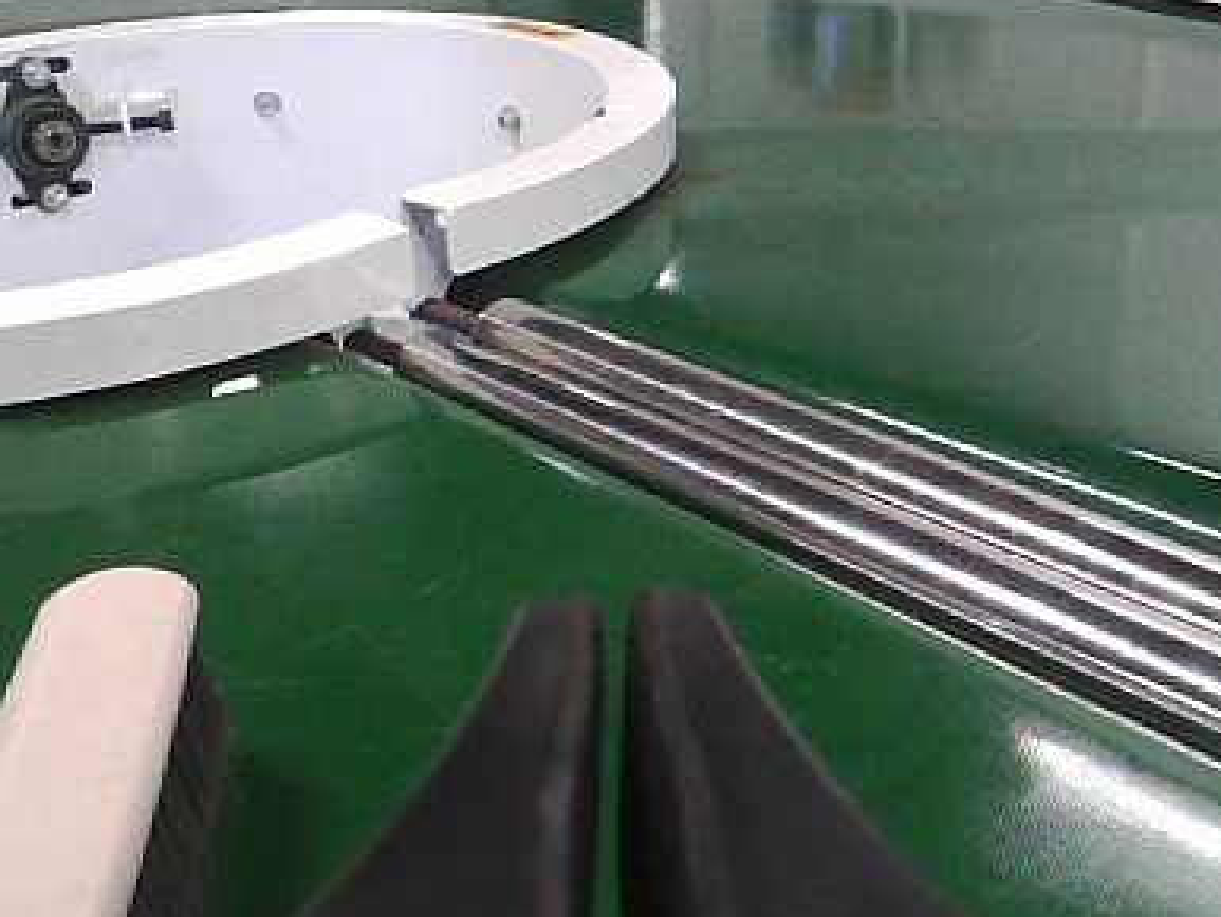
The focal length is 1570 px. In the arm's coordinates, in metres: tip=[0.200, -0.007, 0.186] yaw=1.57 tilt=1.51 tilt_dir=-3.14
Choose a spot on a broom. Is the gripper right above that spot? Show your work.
Broom: at (23, 851)
Where the gripper would land: below the image
Offset right in the image: about -0.109 m
Offset up in the image: about 0.124 m
Image right, in the arm's axes = (cos(yaw), sin(yaw)) = (cos(1.57), sin(1.57)) = (0.001, 1.000)
Image up, in the arm's axes = (-sin(yaw), cos(yaw)) = (-1.000, 0.001)
Move = offset right * image right + offset up * image up = -0.109 * (0.001, 1.000) + 0.124 * (-1.000, 0.001) = (-0.124, -0.109) m
Goal = tip + move = (0.200, -0.007) + (-0.124, -0.109) = (0.076, -0.116) m
Distance to move = sqrt((-0.124)^2 + (-0.109)^2) = 0.165 m
Lined up (within 0.02 m)? 0.165 >= 0.02, so no
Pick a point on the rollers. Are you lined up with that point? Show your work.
Rollers: at (1022, 531)
Where the gripper would land: below the image
Offset right in the image: about 0.124 m
Offset up in the image: about 0.316 m
Image right, in the arm's axes = (cos(yaw), sin(yaw)) = (cos(1.57), sin(1.57)) = (0.001, 1.000)
Image up, in the arm's axes = (-sin(yaw), cos(yaw)) = (-1.000, 0.001)
Move = offset right * image right + offset up * image up = 0.124 * (0.001, 1.000) + 0.316 * (-1.000, 0.001) = (-0.316, 0.124) m
Goal = tip + move = (0.200, -0.007) + (-0.316, 0.124) = (-0.116, 0.117) m
Distance to move = sqrt((-0.316)^2 + 0.124^2) = 0.339 m
Lined up (within 0.02 m)? 0.339 >= 0.02, so no
